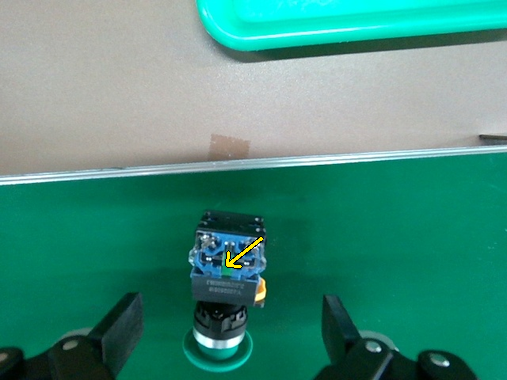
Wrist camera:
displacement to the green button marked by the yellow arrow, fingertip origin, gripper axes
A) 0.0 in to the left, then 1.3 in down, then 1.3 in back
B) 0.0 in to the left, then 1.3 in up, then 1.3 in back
B)
